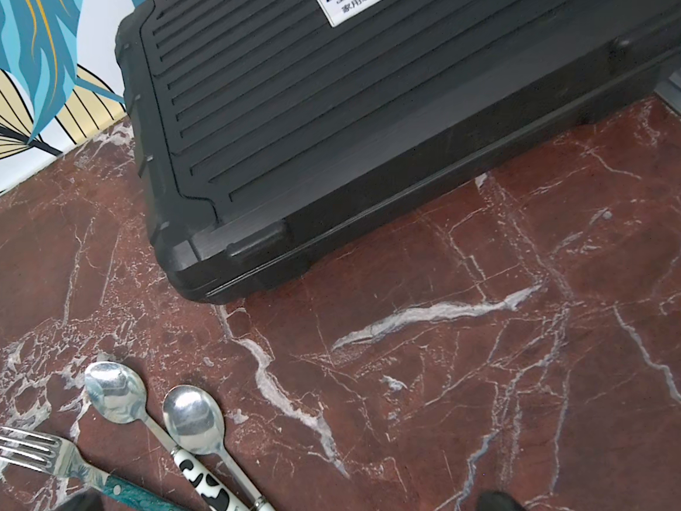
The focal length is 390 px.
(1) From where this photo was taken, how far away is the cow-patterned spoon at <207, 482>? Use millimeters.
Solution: Its depth is about 232 mm.
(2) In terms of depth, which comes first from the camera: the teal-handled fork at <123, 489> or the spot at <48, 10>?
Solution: The teal-handled fork at <123, 489> is nearer.
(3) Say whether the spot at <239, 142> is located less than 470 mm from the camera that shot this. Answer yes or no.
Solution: yes
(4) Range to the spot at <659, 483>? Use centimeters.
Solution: I'd say 21 cm.
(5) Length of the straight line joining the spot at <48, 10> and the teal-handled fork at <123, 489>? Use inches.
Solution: approx 16 in
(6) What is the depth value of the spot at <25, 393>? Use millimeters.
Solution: Its depth is about 300 mm.
